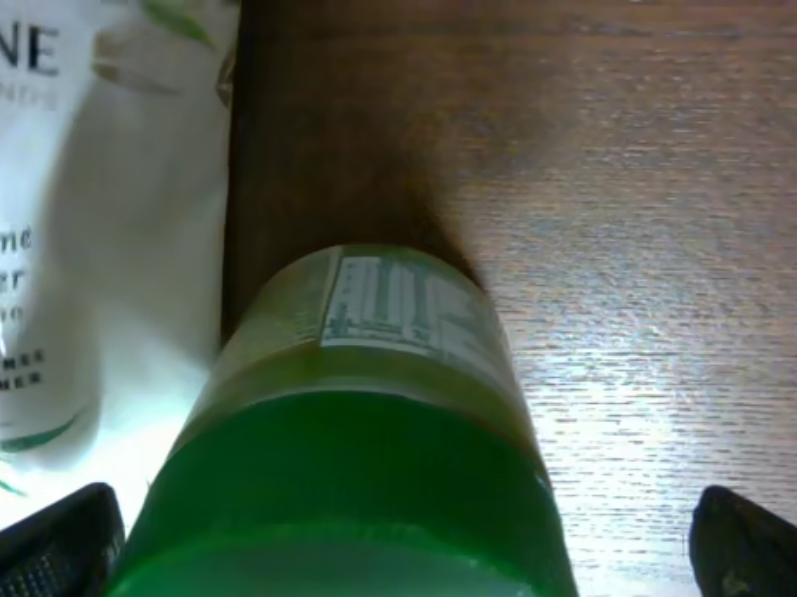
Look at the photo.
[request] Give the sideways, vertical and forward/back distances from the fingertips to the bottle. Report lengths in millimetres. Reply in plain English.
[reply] The hand-frame displacement from the fingertips to the bottle is 6mm left, 24mm up and 23mm back.
